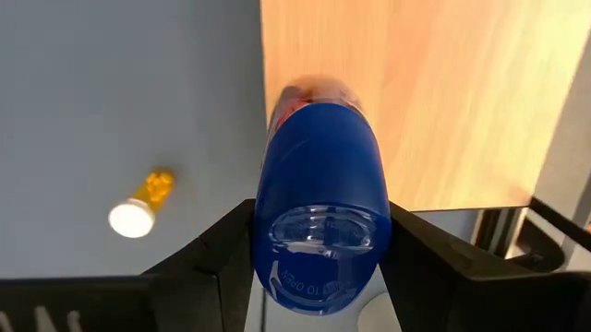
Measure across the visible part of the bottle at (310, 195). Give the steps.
Real span ≈ 3.6 cm
Endpoints: (259, 188), (387, 206)
Span in the image = √((387 - 259)² + (206 - 188)²) = 129 px
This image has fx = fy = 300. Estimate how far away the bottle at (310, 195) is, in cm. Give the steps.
Distance = focal length × real span / span in the image = 300 × 3.6 / 129 = 8.4 cm
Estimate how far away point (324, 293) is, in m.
0.085
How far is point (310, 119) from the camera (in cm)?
9.6
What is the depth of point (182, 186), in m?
0.256
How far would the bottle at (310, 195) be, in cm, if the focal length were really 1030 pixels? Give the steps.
Distance = focal length × real span / span in the image = 1030 × 3.6 / 129 = 28.7 cm
